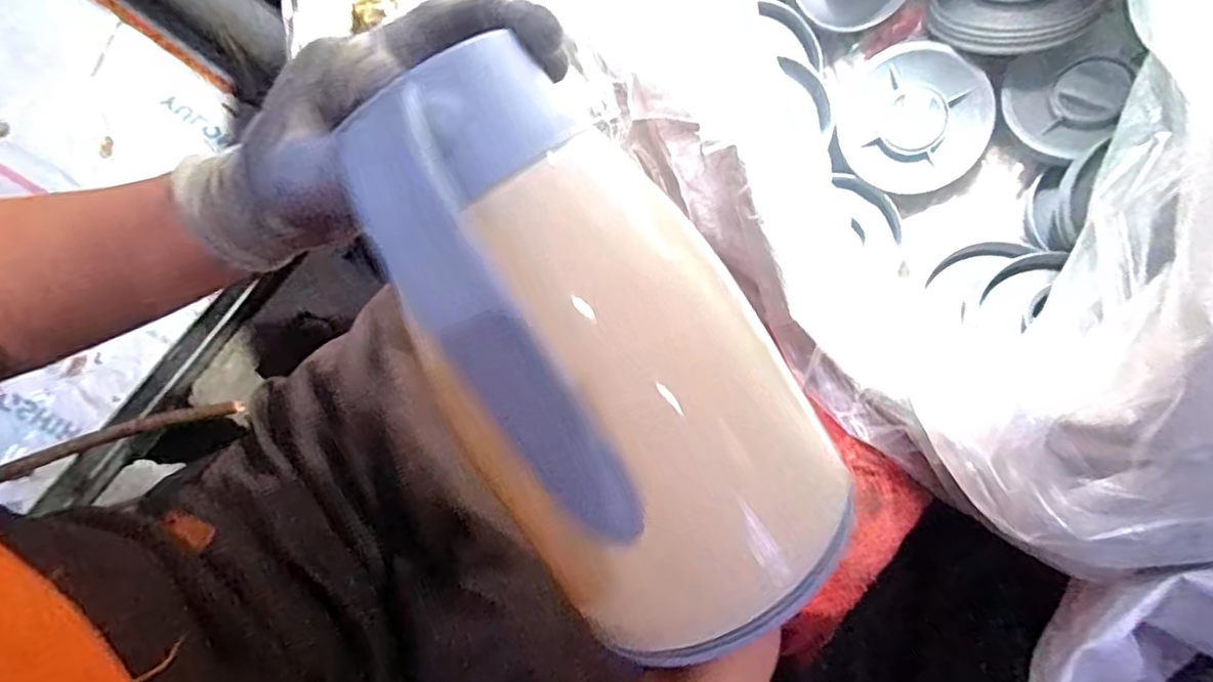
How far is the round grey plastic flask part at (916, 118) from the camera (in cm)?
60.4
